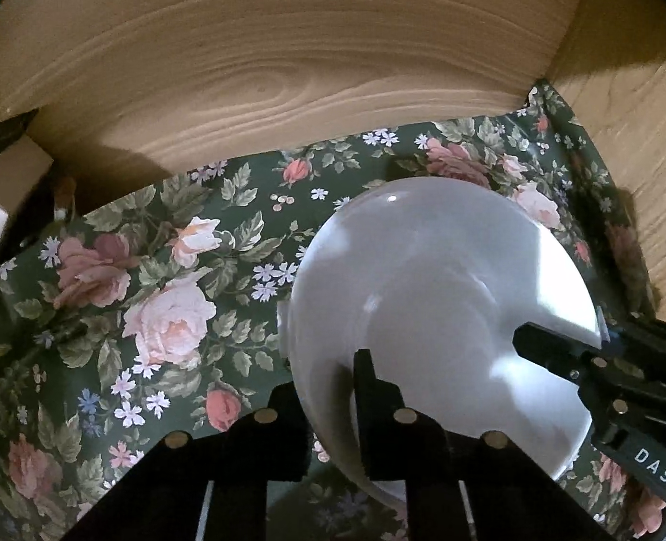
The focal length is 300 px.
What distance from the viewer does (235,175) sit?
0.595ft

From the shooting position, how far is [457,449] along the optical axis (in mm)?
61

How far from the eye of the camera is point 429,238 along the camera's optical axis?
0.143 meters

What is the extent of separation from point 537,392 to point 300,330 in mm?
122

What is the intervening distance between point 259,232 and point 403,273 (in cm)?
8.9

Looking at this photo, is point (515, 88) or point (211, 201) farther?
point (515, 88)

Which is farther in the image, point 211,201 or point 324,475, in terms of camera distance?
point 211,201

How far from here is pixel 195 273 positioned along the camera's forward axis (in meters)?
0.153

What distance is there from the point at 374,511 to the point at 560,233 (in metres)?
0.236

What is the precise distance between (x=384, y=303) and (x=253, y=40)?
0.544ft

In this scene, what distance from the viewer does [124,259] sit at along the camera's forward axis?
13.6 centimetres

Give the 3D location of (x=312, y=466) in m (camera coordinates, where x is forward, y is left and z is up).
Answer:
(0.109, 0.010, -0.086)

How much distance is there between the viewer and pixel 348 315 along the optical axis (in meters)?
0.129

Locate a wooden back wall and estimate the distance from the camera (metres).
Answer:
[265,80], 0.154 metres

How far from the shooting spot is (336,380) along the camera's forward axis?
103 millimetres

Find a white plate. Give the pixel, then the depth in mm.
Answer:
[433, 287], 148 mm

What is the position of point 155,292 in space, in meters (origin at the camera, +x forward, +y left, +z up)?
(0.143, 0.099, -0.011)

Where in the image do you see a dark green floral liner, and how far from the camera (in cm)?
[154,282], 14.8 cm

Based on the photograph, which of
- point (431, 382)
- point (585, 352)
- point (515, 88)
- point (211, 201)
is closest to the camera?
point (585, 352)

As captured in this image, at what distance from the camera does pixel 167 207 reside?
148 mm
